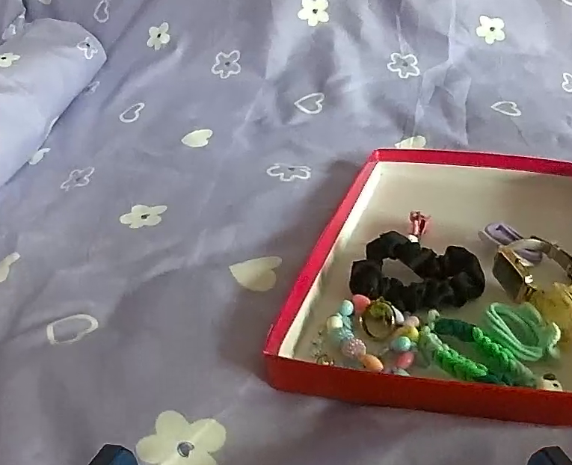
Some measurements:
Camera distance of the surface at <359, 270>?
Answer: 29.3 cm
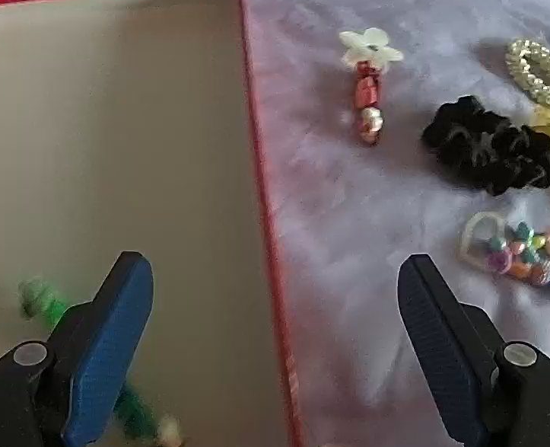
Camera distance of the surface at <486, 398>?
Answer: 7.0 cm
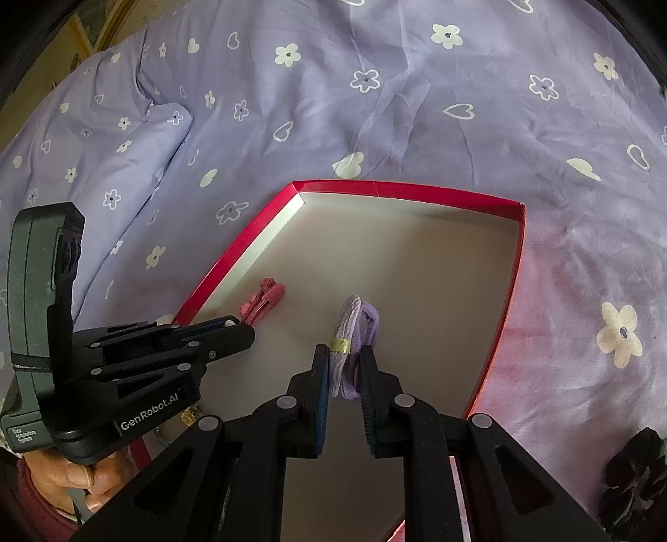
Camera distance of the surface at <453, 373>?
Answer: 11.3 cm
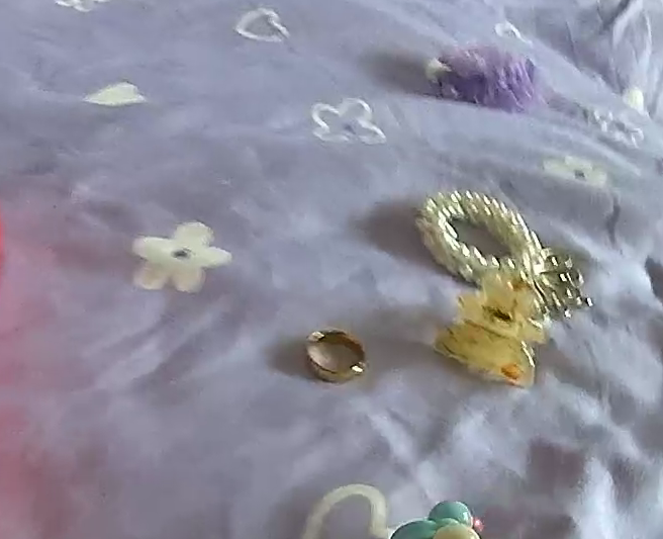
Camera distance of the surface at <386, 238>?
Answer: 29.3 cm
